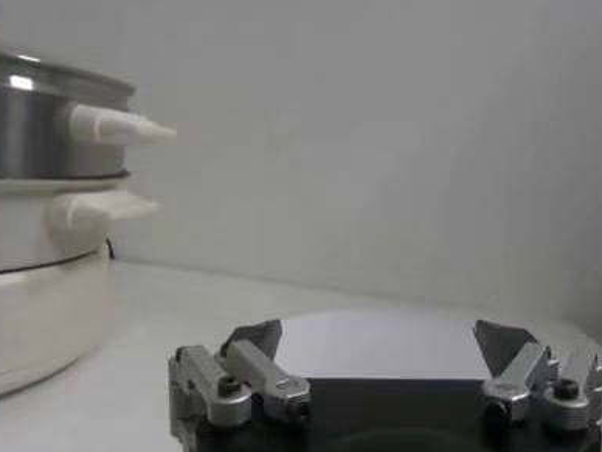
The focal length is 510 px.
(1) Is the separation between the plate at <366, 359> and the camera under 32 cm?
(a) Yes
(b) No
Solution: b
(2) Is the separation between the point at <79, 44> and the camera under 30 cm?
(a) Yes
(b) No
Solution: b
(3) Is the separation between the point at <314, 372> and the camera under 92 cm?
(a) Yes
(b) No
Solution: a
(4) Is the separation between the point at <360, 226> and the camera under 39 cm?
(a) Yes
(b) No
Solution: b
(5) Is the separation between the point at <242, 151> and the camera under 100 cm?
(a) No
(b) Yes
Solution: b
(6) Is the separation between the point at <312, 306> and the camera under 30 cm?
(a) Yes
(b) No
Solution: b
